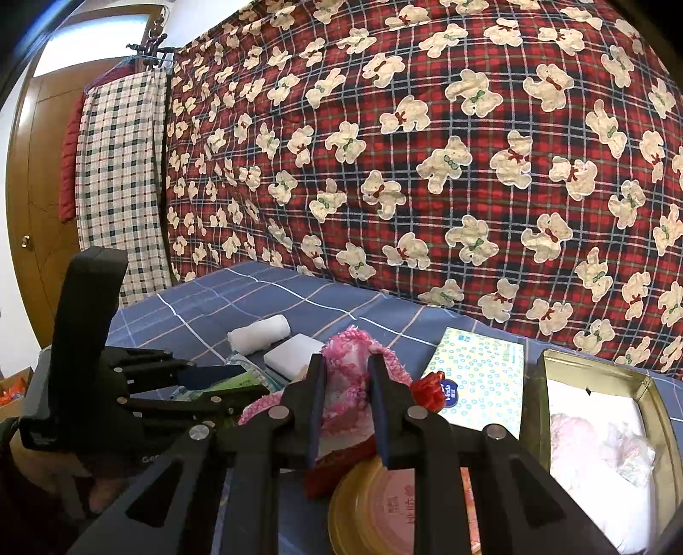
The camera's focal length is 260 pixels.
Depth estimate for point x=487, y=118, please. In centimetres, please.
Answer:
Maybe 23.7 cm.
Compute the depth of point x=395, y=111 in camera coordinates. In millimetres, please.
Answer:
The depth is 299 mm.
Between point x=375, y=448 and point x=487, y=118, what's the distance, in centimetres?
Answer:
Roughly 36.6 cm.
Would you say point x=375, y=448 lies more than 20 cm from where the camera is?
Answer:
No
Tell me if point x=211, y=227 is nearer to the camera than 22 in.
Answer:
No
